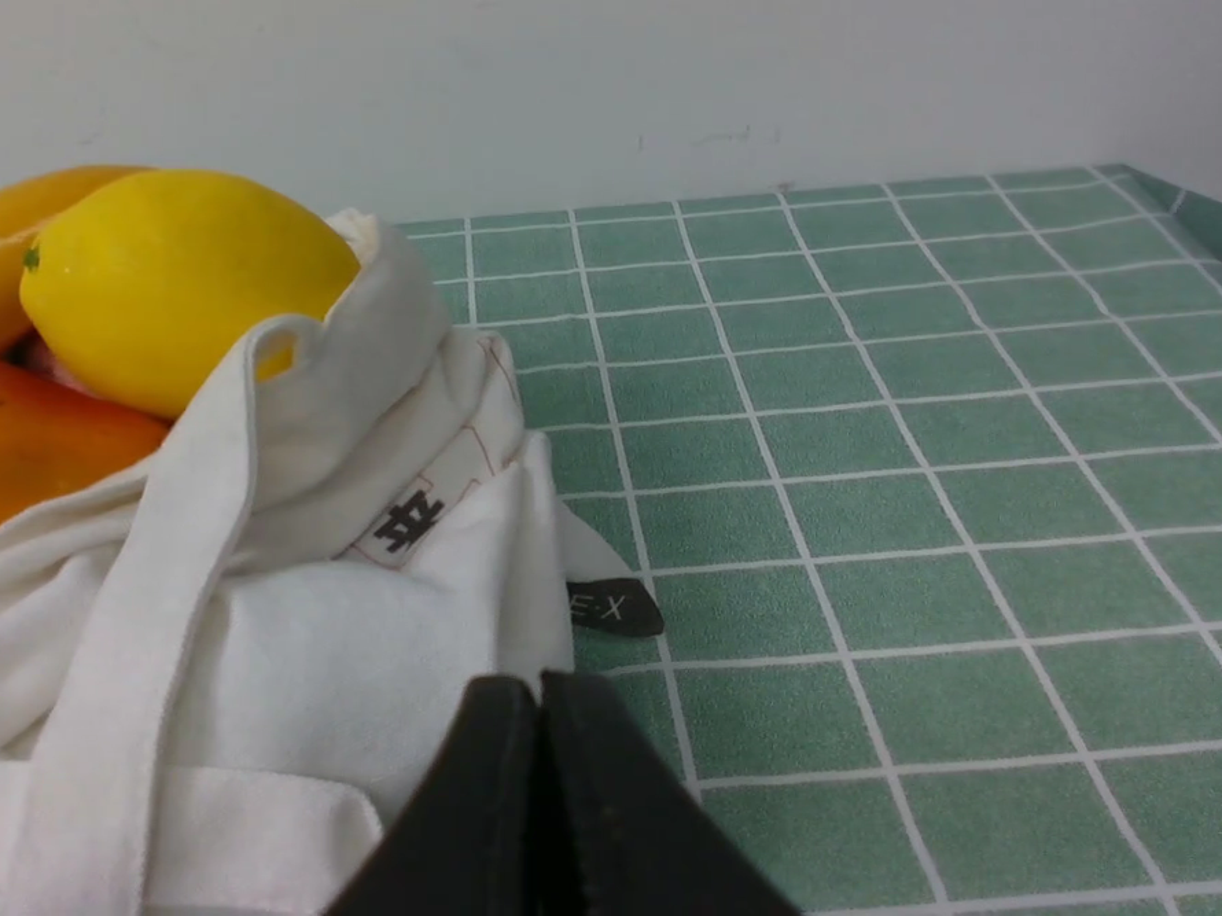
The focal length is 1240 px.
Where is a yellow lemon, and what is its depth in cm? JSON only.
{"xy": [187, 254], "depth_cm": 26.8}
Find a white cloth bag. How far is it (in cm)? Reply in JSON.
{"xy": [107, 725], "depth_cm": 20.0}
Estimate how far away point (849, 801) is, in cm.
28.0
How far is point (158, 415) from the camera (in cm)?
29.0
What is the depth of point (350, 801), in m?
0.202
